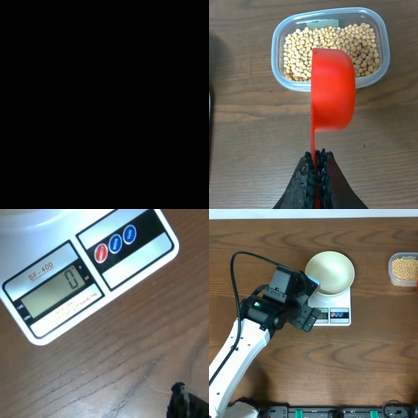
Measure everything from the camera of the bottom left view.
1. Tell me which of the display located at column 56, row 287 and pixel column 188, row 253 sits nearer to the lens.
the display located at column 56, row 287
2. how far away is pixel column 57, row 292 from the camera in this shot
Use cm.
roughly 25 cm
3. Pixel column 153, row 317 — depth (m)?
roughly 0.29 m
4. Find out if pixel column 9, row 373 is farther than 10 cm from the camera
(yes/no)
yes
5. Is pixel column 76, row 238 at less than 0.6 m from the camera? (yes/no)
yes
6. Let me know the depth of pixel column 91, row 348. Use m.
roughly 0.27 m
